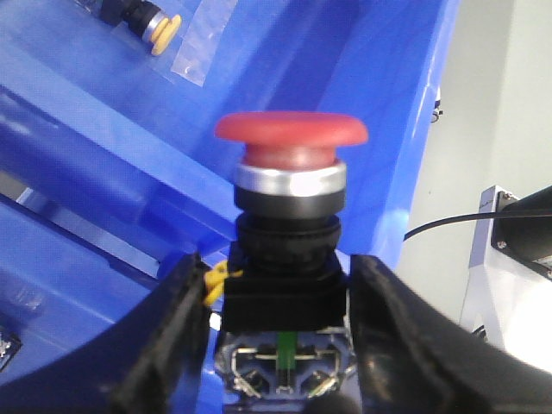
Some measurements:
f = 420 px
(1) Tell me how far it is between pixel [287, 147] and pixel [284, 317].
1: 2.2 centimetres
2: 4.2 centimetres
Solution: 2
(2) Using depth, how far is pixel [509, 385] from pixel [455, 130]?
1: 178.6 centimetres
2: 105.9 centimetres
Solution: 1
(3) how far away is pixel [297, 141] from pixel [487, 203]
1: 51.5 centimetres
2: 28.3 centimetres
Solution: 1
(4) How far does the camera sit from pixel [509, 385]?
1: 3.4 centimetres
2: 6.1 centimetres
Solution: 2
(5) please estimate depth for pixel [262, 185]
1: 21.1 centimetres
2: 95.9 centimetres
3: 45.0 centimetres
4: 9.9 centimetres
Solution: 4
